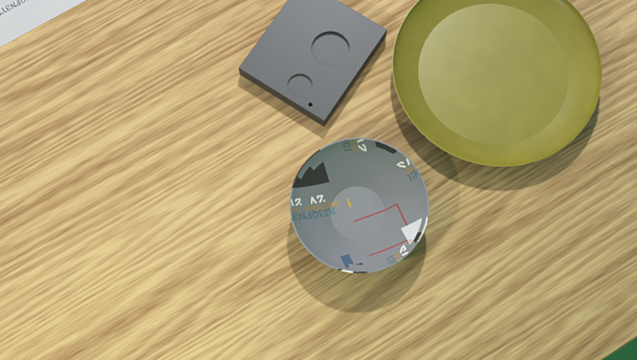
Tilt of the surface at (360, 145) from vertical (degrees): 40°
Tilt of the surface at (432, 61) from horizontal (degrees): 0°
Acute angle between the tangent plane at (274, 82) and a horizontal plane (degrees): 0°
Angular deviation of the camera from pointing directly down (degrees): 15°
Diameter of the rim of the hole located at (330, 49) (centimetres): 4.7 centimeters
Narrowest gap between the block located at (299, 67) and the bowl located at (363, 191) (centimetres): 4.2 centimeters
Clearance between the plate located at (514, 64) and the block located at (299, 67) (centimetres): 1.6 centimeters
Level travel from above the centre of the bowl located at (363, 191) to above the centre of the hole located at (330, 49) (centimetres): 20.0 centimeters
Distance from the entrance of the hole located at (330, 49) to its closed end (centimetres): 0.4 centimeters
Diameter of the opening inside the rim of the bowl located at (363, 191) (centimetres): 15.4 centimeters
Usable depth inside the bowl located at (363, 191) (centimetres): 4.4 centimeters
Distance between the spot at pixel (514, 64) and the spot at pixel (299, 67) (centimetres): 26.3 centimeters
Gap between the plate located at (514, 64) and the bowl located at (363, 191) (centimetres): 4.1 centimeters
